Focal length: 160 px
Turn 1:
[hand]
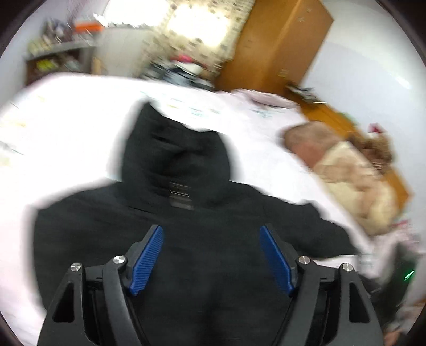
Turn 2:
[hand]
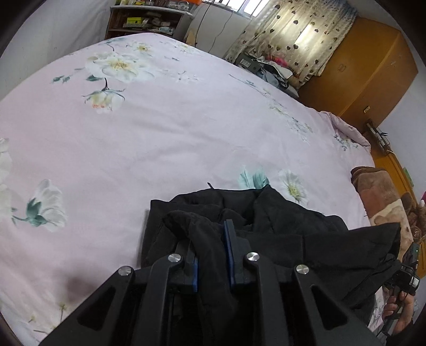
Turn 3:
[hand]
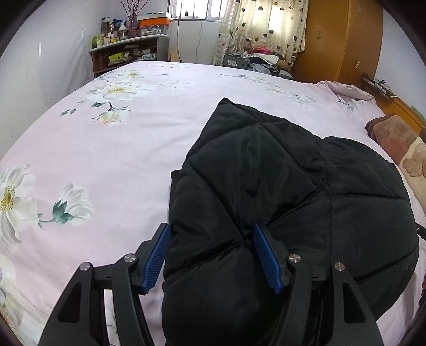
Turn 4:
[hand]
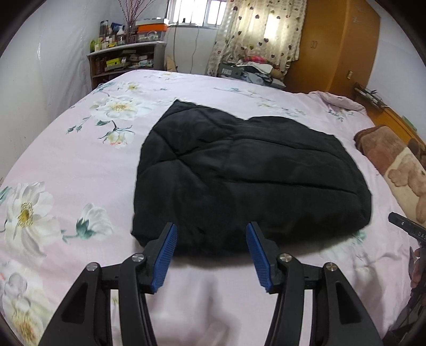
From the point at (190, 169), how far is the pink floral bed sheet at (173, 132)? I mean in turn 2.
~0.077 meters
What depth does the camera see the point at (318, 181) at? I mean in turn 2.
~0.425 meters
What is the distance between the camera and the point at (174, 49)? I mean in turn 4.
~1.330 meters
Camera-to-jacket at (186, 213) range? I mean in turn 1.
~0.268 meters
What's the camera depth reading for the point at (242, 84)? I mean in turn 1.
~1.349 meters
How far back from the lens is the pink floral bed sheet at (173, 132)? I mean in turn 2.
~0.267 meters
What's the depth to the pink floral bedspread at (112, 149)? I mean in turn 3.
~0.216 meters
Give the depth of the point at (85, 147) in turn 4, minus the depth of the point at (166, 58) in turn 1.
-1.023 meters
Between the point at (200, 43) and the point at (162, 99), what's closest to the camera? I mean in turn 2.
the point at (162, 99)
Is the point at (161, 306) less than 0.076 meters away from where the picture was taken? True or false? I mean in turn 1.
false
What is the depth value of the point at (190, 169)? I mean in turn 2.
~0.246 meters
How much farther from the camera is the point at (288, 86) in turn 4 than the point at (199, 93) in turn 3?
1.145 meters
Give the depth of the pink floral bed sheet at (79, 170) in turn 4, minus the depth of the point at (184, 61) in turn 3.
-1.234 meters
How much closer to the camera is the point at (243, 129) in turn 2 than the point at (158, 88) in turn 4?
0.202 meters
